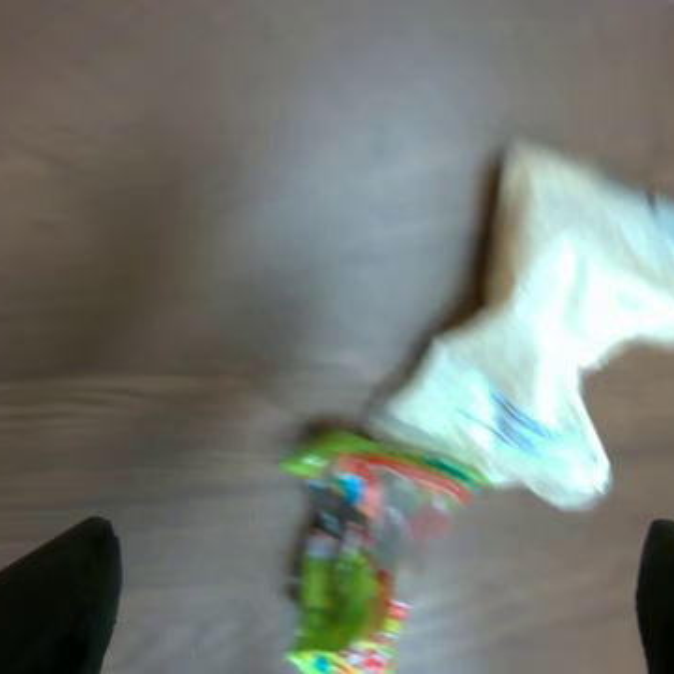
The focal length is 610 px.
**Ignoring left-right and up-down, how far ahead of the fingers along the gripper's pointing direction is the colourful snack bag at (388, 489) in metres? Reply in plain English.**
Estimated 0.217 meters.

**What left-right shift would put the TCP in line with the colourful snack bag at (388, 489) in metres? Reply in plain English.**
From here, 0.011 meters to the right.

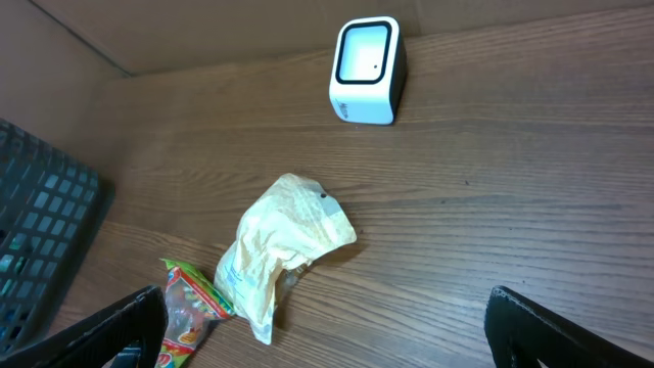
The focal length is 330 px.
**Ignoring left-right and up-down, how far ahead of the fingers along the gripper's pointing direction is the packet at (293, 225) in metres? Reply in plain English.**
Estimated 0.268 meters.

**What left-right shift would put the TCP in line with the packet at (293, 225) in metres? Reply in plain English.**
From here, 0.038 meters to the left.

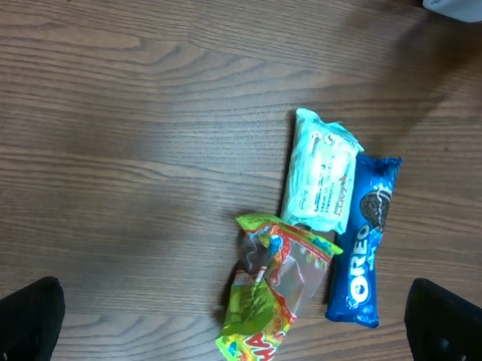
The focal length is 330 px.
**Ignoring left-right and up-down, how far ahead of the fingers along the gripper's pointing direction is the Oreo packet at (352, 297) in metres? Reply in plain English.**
Estimated 0.191 meters.

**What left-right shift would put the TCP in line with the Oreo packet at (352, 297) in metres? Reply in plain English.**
From here, 0.133 meters to the right.

